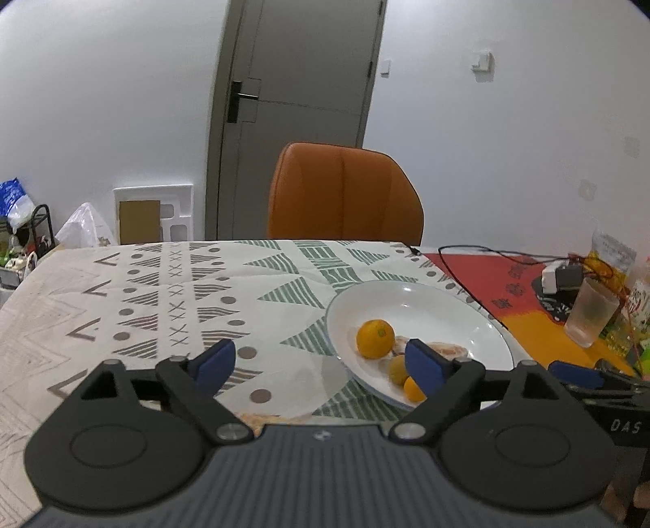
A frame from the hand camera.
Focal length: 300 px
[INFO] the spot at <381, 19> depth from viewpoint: 132.6 centimeters
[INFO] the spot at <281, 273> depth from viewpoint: 42.1 centimeters
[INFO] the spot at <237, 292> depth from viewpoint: 36.3 centimeters
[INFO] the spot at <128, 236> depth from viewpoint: 140.3 centimeters
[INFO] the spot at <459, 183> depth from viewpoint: 106.1 centimeters
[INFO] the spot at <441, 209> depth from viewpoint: 117.1 centimeters
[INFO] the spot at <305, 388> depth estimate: 25.2 centimeters
